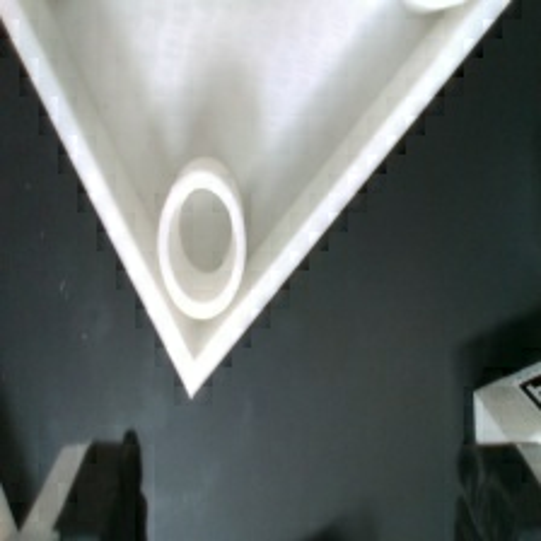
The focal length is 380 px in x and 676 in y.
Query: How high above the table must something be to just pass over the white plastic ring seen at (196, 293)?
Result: About 3.1 centimeters.
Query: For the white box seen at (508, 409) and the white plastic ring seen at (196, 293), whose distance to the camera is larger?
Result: The white box.
